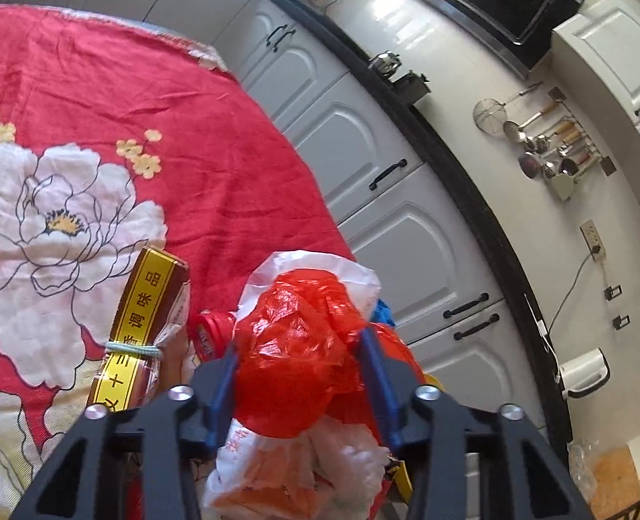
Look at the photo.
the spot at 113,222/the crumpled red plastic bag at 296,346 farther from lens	spot at 113,222
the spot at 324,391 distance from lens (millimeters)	94
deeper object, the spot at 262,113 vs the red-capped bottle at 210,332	spot at 262,113
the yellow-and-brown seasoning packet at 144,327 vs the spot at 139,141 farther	spot at 139,141
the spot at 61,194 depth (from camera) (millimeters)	134
